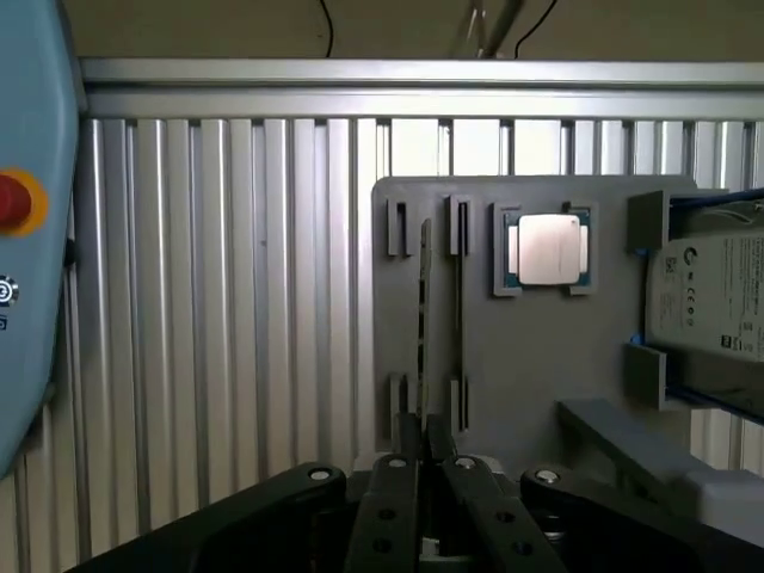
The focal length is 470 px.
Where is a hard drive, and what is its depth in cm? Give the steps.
Location: (716, 293)
Endpoints: (704, 234), (704, 351)
Size in pixels = 351 - 234 = 117 px
Real size ≈ 6.1 cm
Depth = focal length · real size / size in pixels = 470 · 6.1 / 117 = 24.5 cm
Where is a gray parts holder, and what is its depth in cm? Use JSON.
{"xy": [525, 359], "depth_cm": 30.0}
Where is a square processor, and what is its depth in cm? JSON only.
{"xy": [548, 250], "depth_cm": 28.4}
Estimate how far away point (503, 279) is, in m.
0.288
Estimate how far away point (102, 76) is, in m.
0.292
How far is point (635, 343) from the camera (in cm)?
29.8
